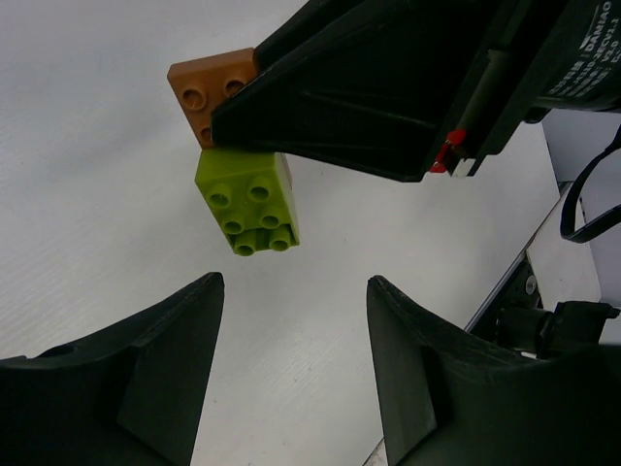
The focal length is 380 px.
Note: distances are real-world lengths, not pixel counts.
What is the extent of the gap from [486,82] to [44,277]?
0.852ft

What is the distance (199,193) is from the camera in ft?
0.933

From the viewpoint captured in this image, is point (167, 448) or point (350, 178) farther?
point (350, 178)

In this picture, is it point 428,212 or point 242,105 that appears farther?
point 428,212

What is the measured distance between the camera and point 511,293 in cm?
53.4

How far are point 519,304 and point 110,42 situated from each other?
0.572 m

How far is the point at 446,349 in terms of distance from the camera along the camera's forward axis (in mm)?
77

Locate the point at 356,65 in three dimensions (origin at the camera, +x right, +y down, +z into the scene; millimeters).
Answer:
(16, -55, 120)

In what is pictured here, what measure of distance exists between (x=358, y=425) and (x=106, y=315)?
0.279 meters

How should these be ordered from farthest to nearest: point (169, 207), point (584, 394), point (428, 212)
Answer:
point (428, 212), point (169, 207), point (584, 394)

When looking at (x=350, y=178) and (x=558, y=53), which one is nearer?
(x=558, y=53)

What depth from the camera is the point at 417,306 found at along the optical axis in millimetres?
108

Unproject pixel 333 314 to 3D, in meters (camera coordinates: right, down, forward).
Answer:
(0.026, 0.073, 0.367)

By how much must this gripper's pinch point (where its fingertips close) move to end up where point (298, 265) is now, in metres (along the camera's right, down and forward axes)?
(-0.002, 0.007, 0.190)

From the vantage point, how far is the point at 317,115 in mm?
132

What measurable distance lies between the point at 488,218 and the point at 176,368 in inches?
19.37

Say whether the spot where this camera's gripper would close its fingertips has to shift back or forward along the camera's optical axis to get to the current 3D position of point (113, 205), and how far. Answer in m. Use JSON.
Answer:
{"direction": "forward", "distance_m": 0.103}

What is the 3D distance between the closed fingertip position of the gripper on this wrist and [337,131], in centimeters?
5.9

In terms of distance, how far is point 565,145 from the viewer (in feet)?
2.018

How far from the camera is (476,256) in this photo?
494mm

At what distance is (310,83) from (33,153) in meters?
0.195

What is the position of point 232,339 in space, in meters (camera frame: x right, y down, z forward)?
(-0.061, 0.082, 0.309)

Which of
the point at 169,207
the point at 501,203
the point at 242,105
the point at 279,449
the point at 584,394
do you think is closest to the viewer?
the point at 584,394

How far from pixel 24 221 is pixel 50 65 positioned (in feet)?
0.315

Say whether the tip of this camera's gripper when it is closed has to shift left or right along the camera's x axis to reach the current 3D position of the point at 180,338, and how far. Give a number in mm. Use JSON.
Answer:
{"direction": "left", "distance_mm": 28}

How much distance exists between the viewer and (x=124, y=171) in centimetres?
25.5

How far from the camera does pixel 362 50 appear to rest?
11.7cm
